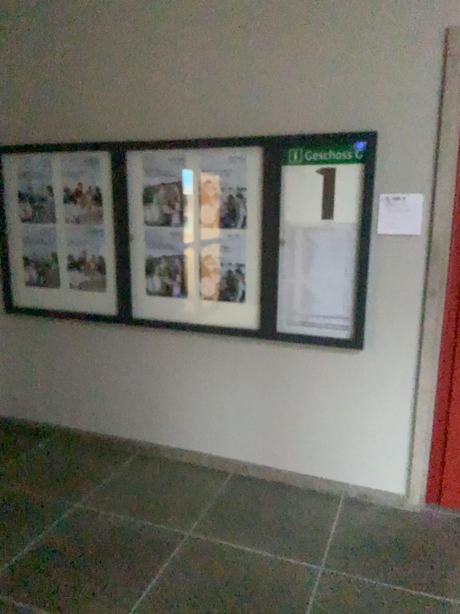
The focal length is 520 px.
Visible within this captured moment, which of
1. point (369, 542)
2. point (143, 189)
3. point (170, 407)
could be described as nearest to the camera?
point (369, 542)

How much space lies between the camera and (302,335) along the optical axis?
9.58 feet

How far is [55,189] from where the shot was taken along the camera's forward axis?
3.38 m

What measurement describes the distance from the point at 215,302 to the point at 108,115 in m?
1.31

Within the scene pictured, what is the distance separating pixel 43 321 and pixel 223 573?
6.92 ft

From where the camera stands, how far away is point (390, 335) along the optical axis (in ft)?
9.06

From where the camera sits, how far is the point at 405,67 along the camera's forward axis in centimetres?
251

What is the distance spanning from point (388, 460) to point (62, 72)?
3.02 m

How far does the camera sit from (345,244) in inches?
109

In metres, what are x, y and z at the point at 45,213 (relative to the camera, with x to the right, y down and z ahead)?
(-1.22, -0.58, 3.44)

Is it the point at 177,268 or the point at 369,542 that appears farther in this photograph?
the point at 177,268

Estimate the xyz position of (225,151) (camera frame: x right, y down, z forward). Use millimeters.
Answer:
(-22, -838, 2902)

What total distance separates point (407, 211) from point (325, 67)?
846 mm

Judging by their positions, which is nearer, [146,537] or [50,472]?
[146,537]

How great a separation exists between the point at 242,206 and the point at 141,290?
2.79 ft

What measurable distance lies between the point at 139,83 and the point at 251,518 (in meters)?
2.52

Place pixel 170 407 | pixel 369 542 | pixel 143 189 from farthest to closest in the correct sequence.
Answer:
pixel 170 407, pixel 143 189, pixel 369 542

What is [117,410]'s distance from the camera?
351 cm

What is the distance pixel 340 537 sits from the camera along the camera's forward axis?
8.50 ft

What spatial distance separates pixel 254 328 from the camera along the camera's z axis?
3020 millimetres

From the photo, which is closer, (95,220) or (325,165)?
(325,165)

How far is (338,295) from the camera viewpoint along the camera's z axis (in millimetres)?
2828

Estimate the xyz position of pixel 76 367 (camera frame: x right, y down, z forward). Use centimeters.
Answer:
(-106, 46, 358)
